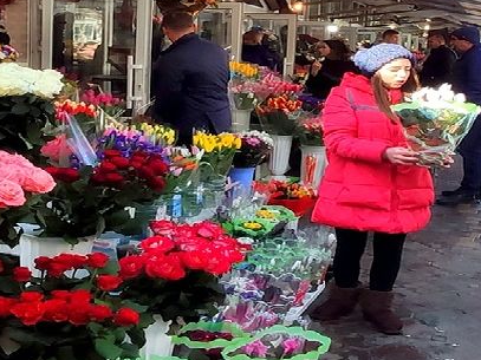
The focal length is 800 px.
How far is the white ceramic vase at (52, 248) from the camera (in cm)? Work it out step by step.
Opposite edges: (18, 248), (92, 252)
Physical size ~ 28.0 cm
Size in pixels = sqrt((92 - 18)**2 + (252 - 248)**2) = 74 px
Distance = focal length * physical size / size in pixels = 800 * 28.0 / 74 = 302.7 cm
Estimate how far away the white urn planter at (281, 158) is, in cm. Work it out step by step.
Opposite edges: (281, 135), (278, 176)
Physical size ~ 37.0 cm
Size in pixels = sqrt((281 - 278)**2 + (176 - 135)**2) = 41 px
Distance = focal length * physical size / size in pixels = 800 * 37.0 / 41 = 722.0 cm
